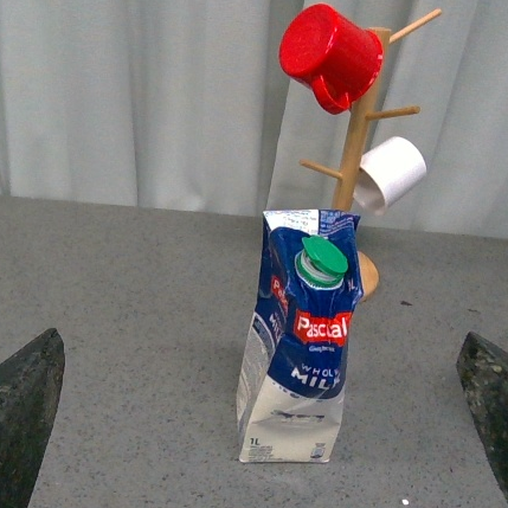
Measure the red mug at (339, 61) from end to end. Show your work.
True span ~ 9.1 cm
Endpoints: (294, 19), (367, 88)
Apparent span = sqrt((367 - 294)**2 + (88 - 19)**2) = 100 px
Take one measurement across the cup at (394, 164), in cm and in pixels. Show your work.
True span ~ 8.7 cm
Endpoints: (356, 198), (416, 147)
Apparent span = sqrt((416 - 356)**2 + (198 - 147)**2) = 79 px
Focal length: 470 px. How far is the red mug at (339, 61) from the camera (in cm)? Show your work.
Distance = focal length * true span / apparent span = 470 * 9.1 / 100 = 42.8 cm
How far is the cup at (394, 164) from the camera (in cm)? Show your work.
Distance = focal length * true span / apparent span = 470 * 8.7 / 79 = 51.8 cm
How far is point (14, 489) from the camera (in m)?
0.081
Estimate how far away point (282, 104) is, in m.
0.639
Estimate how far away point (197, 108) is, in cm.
64.6
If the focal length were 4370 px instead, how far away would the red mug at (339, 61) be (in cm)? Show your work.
Distance = focal length * true span / apparent span = 4370 * 9.1 / 100 = 397.7 cm
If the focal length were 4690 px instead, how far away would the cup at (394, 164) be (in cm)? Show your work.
Distance = focal length * true span / apparent span = 4690 * 8.7 / 79 = 516.5 cm
